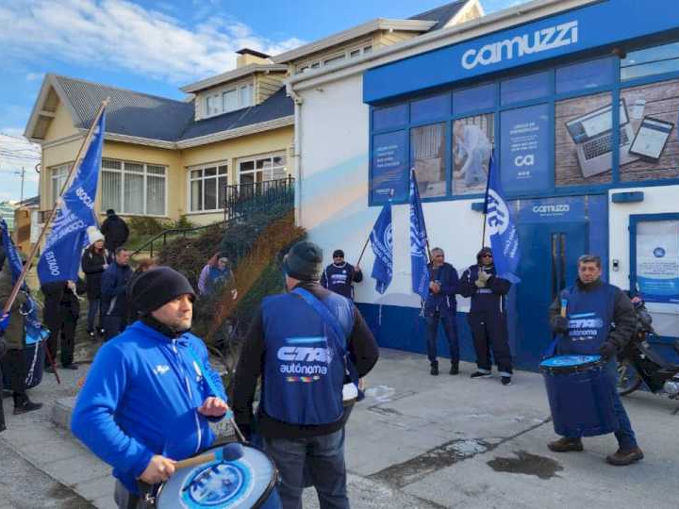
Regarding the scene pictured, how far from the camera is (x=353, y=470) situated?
4.96 metres

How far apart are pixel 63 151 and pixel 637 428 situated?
22236 millimetres

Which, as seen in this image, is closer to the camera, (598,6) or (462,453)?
(462,453)

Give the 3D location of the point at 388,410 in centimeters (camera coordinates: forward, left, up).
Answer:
(681, -56, -180)

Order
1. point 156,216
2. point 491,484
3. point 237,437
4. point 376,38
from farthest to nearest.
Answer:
1. point 156,216
2. point 376,38
3. point 491,484
4. point 237,437

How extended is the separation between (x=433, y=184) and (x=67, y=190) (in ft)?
20.6

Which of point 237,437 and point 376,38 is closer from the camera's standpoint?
point 237,437

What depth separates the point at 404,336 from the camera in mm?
10478

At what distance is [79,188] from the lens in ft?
18.6

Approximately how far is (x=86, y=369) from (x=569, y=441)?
6.86m

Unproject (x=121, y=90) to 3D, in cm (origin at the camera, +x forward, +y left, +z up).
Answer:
(2515, 941, 704)

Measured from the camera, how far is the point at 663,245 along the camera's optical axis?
7611 mm

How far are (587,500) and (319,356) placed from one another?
2603 mm

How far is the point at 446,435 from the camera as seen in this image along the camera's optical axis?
585 cm

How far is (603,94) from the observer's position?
8.28 metres

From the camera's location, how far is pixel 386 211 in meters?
9.52

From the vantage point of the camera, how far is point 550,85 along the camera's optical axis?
8774 mm

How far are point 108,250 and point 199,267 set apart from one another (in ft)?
7.01

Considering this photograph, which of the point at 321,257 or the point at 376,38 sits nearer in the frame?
the point at 321,257

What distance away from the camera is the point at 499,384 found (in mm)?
8076

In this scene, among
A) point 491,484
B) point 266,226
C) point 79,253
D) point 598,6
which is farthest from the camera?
point 266,226

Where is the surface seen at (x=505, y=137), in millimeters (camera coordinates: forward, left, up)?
(9225, -2588, 1829)

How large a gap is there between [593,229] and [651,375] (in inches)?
88.0
